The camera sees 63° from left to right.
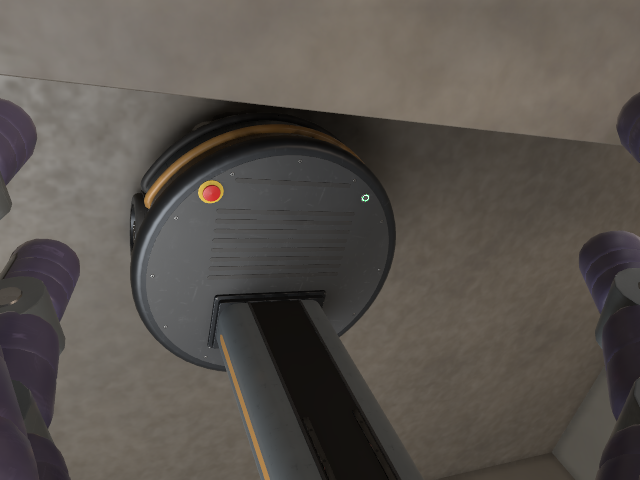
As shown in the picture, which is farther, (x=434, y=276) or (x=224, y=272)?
(x=434, y=276)

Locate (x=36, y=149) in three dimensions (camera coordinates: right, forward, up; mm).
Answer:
(-583, 1078, 186)

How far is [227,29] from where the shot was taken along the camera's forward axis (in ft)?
1.155

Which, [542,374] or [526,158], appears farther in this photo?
[542,374]

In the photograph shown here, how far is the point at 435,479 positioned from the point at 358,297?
5.153ft

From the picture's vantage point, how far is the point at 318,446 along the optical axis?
0.827 m

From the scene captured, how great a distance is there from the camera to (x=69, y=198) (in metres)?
1.153

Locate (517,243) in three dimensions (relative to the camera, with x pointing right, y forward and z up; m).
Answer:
(0.672, 1.782, -0.012)

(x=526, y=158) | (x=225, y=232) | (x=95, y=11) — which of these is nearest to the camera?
(x=95, y=11)

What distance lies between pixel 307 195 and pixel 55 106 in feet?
1.755

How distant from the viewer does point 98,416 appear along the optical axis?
1.498 metres

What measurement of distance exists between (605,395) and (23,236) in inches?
97.90

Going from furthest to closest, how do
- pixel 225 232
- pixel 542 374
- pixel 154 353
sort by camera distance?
pixel 542 374
pixel 154 353
pixel 225 232

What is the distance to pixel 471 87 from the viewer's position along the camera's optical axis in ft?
1.468

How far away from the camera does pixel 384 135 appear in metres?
1.368

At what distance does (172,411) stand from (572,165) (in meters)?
1.475

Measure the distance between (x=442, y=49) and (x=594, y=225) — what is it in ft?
5.643

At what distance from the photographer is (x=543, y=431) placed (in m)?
2.576

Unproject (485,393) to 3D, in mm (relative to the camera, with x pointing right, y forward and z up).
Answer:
(694, 2199, -644)

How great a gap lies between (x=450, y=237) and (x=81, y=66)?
143.6cm

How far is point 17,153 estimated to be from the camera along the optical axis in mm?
130

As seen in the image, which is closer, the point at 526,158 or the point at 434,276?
the point at 526,158

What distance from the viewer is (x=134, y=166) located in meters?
1.170
